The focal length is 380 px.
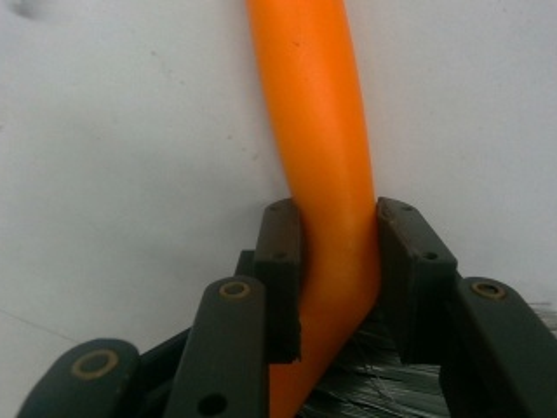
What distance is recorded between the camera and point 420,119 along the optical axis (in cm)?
10.7

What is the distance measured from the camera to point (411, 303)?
0.235ft

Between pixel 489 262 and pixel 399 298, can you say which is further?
pixel 489 262

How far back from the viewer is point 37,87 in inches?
4.43

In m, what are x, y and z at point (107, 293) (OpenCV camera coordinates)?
(-0.050, 0.025, 0.114)

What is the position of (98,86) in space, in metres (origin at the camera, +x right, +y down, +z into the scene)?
(-0.051, -0.035, 0.111)

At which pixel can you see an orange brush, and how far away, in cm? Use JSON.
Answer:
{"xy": [319, 131], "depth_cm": 8.1}

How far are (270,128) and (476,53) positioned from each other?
0.063 m

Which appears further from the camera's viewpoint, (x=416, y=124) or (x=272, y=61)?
(x=416, y=124)

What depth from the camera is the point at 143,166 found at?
0.112m

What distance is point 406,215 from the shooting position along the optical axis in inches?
3.28

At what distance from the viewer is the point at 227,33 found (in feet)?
0.356

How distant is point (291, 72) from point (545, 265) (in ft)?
0.306

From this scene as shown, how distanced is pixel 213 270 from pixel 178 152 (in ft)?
0.117

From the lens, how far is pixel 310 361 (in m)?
0.089

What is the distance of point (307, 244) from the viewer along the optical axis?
88mm

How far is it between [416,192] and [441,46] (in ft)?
0.140
